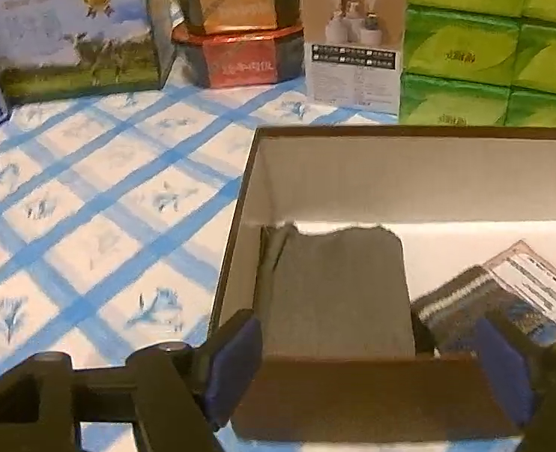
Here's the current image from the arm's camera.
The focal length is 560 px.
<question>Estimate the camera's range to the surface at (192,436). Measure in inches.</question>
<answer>It's roughly 3.0 inches from the lens.</answer>
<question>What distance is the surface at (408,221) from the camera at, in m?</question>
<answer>Estimated at 0.549 meters.</answer>
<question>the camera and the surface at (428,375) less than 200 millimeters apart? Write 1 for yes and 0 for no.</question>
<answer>0</answer>
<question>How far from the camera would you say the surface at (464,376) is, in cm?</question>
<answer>31.1 centimeters, roughly.</answer>
